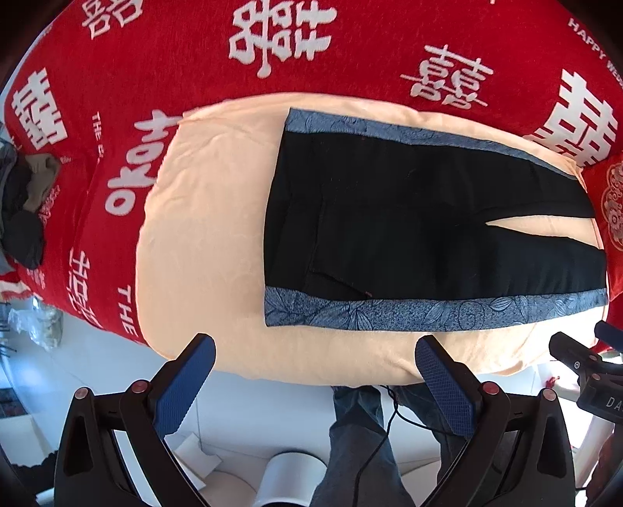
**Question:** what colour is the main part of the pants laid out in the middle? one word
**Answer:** black

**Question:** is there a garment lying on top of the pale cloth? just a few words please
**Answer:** yes, there is

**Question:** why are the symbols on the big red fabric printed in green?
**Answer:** the symbols on the red fabric are actually white, not green.

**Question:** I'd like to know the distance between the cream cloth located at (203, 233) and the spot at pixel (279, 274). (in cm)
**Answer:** Roughly 14.1 cm.

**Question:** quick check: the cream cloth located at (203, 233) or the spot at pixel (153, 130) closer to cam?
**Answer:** The cream cloth located at (203, 233).

